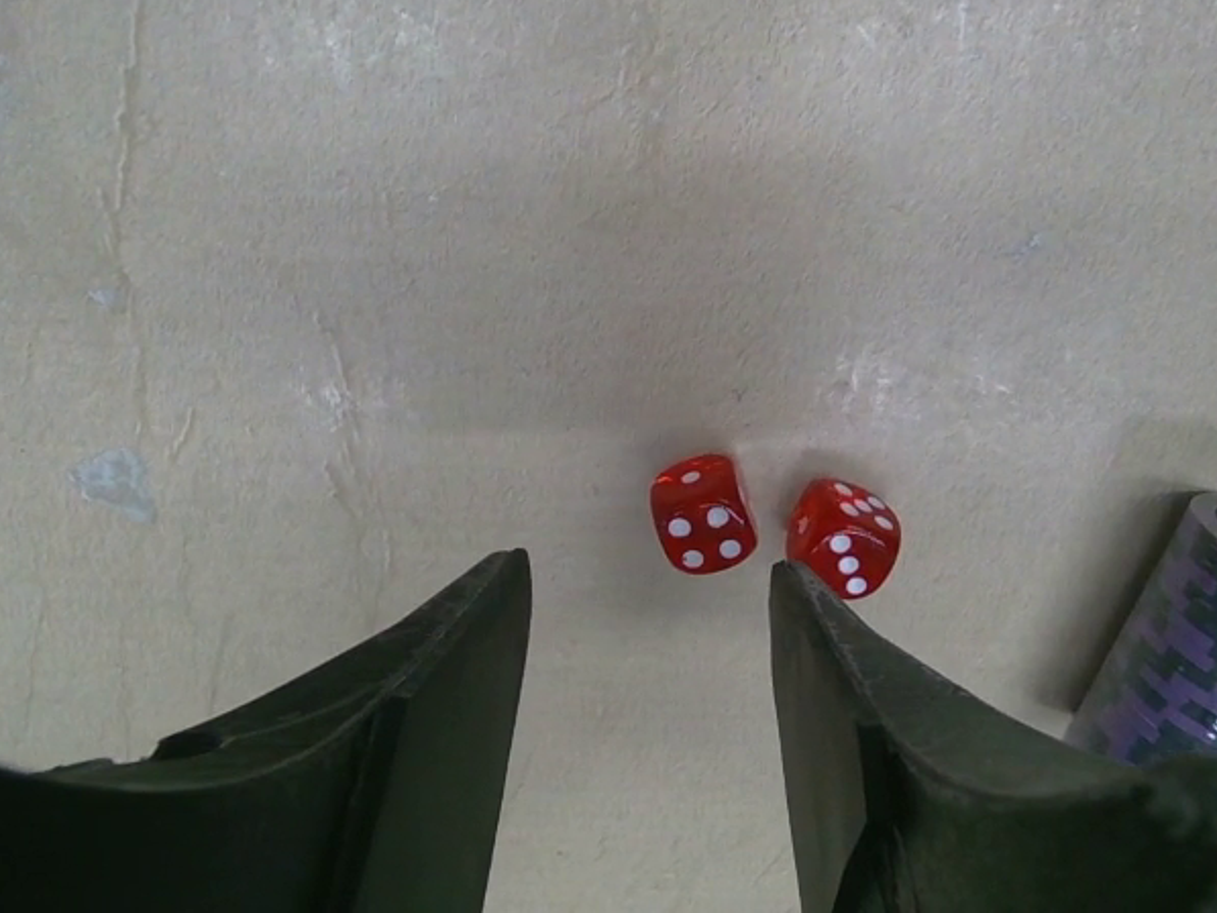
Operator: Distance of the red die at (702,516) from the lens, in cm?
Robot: Its depth is about 16.6 cm.
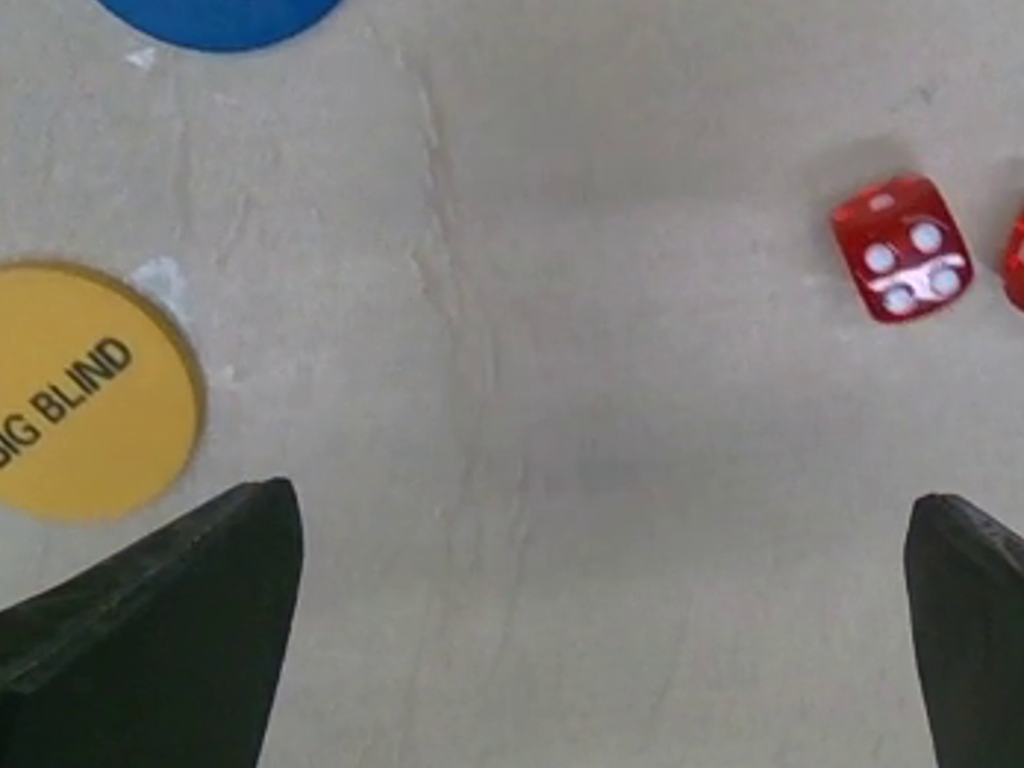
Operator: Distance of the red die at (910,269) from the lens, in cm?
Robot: Its depth is about 19.5 cm.
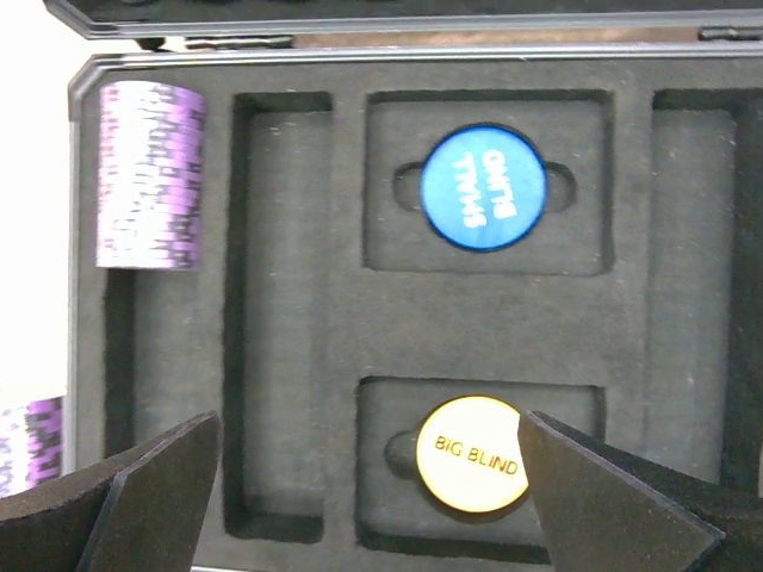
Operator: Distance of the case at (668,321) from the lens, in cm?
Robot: Its depth is about 20.5 cm.
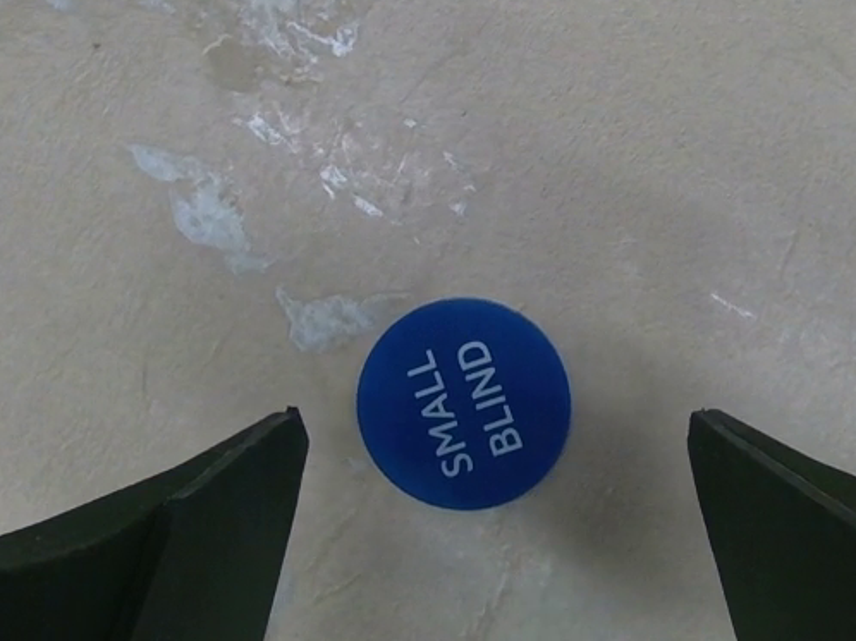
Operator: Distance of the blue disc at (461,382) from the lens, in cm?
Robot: Its depth is about 16.9 cm.
